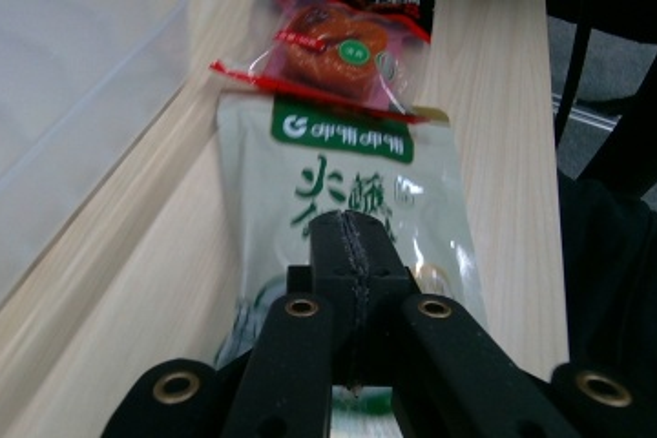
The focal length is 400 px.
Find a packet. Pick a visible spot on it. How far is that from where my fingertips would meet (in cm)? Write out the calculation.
Where the fingertips would meet: at (342, 245), depth ~ 11.4 cm
Packet: at (338, 55), depth ~ 21.0 cm
Forward = object depth - fingertip depth = 21.0 - 11.4 = 9.6 cm
Right of the fingertips ~ 0.6 cm
Down from the fingertips ~ -9.4 cm
Total distance = sqrt(forward**2 + right**2 + down**2) = sqrt(9.6**2 + 0.6**2 + (-9.4)**2) = 13.4 cm
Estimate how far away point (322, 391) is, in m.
0.050
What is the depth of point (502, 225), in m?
0.195
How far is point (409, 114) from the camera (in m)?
0.222
